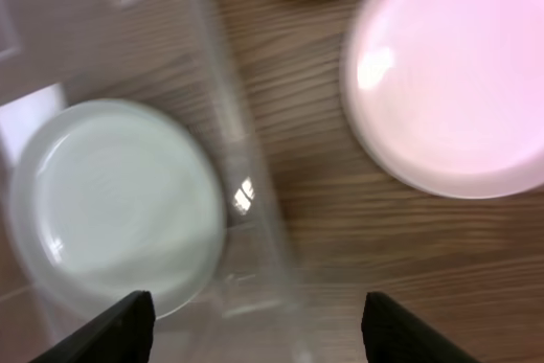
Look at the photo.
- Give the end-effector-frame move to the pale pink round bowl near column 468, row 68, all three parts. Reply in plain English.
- 6.3 inches to the right, 1.9 inches up and 7.7 inches forward from the fingertips.
